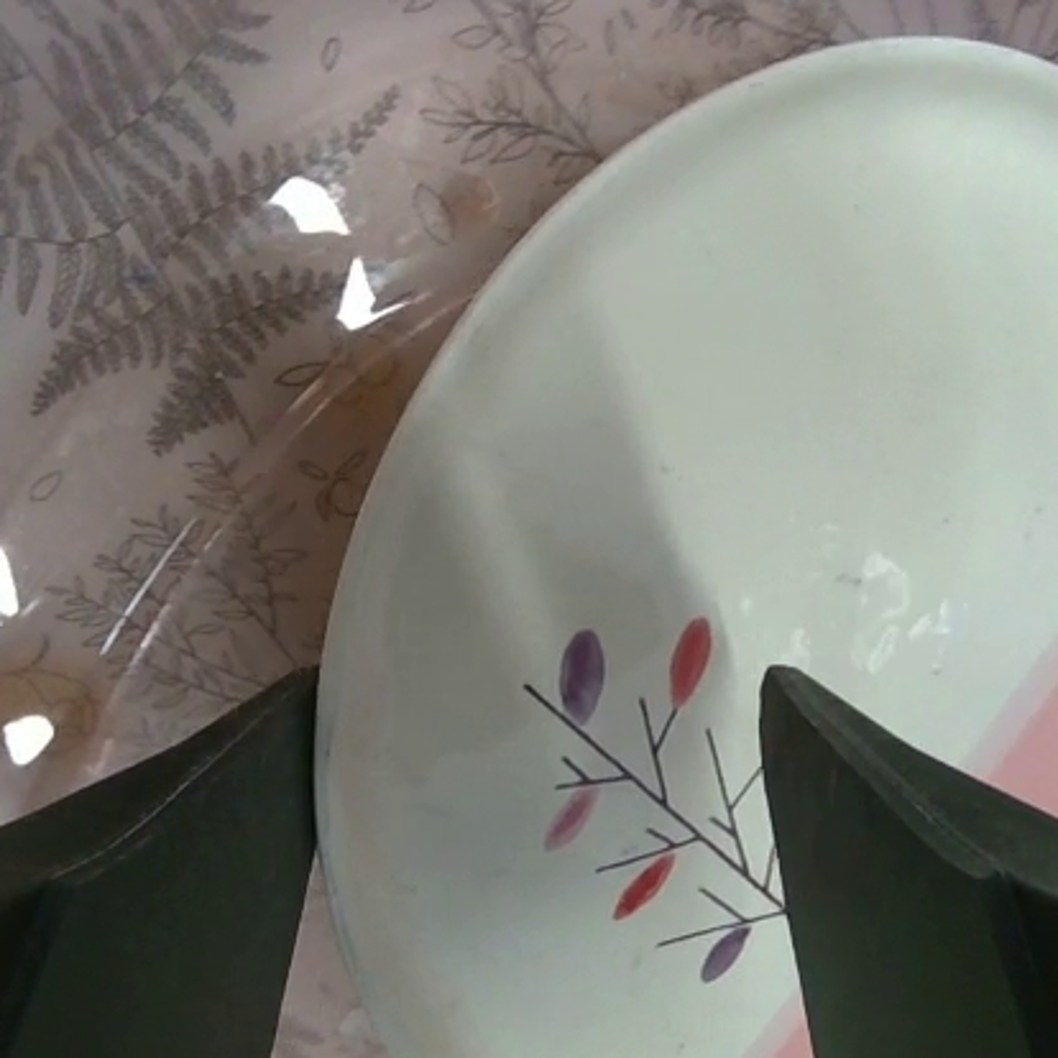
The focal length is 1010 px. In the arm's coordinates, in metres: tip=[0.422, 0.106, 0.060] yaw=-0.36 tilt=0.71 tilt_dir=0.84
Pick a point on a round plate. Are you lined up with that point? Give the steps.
Round plate: at (865, 387)
Going straight down, the gripper lands at: (513, 654)
Offset right in the image ~ 0.069 m
Offset up in the image ~ 0.042 m
Image right, in the arm's axes = (cos(yaw), sin(yaw)) = (cos(-0.36), sin(-0.36)) = (0.936, -0.352)
Image up, in the arm's axes = (-sin(yaw), cos(yaw)) = (0.352, 0.936)
Move = offset right * image right + offset up * image up = 0.069 * (0.936, -0.352) + 0.042 * (0.352, 0.936) = (0.079, 0.015) m
Target = tip + move = (0.422, 0.106) + (0.079, 0.015) = (0.501, 0.121) m
Length of the move = sqrt(0.079**2 + 0.015**2) = 0.080 m
Lined up (within 0.02 m)? 0.080 >= 0.02, so no
